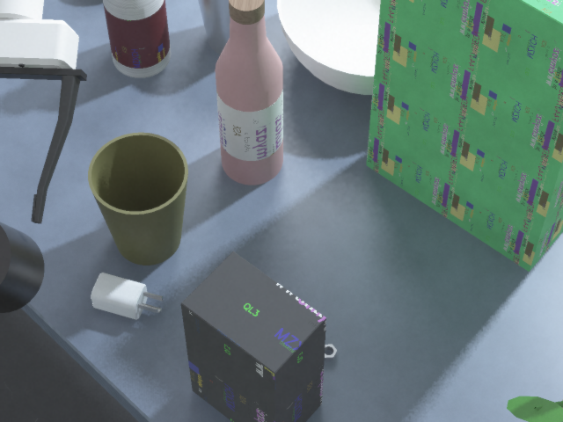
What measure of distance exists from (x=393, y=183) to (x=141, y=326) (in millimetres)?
280

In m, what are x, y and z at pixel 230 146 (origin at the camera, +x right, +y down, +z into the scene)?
(-0.048, -0.060, 1.240)

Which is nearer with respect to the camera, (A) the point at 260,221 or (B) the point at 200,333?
(B) the point at 200,333

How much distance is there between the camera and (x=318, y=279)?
122.3 centimetres

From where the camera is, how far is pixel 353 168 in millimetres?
1291

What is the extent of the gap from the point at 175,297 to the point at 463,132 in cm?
29.9

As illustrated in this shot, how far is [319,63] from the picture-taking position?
126.2cm

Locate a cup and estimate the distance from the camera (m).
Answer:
[141,186], 1.234 m

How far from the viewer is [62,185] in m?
1.28

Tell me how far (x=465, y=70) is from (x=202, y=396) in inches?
14.05

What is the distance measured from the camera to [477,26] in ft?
3.40

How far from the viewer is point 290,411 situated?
1090 mm

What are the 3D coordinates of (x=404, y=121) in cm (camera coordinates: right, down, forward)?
(11.0, -8.0, 119.6)

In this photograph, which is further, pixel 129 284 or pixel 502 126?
pixel 129 284

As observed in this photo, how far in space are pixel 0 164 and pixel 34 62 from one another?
226mm

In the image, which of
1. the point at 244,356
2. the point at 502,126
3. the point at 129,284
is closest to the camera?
the point at 244,356

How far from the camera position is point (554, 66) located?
1.01 metres

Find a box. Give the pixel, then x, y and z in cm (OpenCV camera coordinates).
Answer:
(253, 345), at (-2.1, 10.2, 101.1)

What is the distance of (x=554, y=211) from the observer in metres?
1.17
